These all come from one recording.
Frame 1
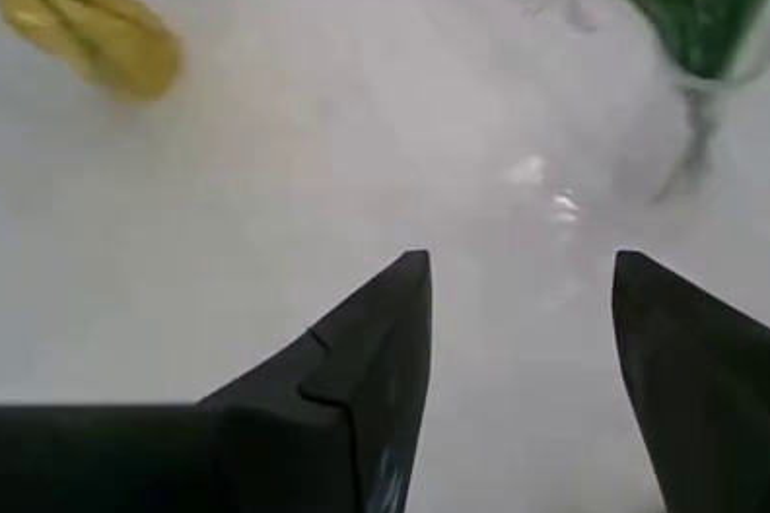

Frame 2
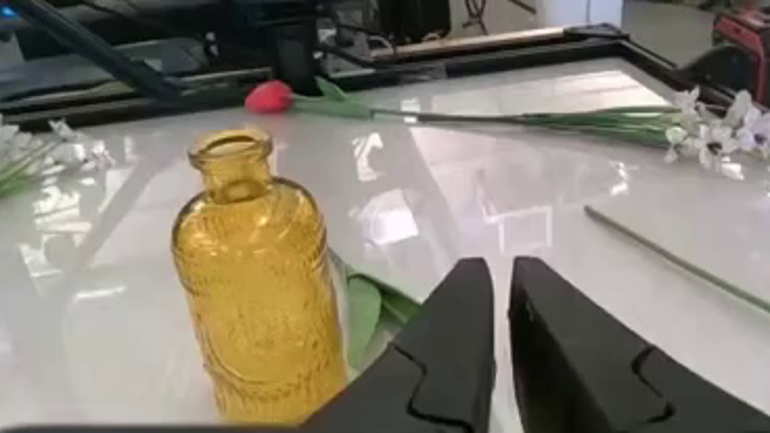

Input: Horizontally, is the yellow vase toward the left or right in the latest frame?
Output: Left
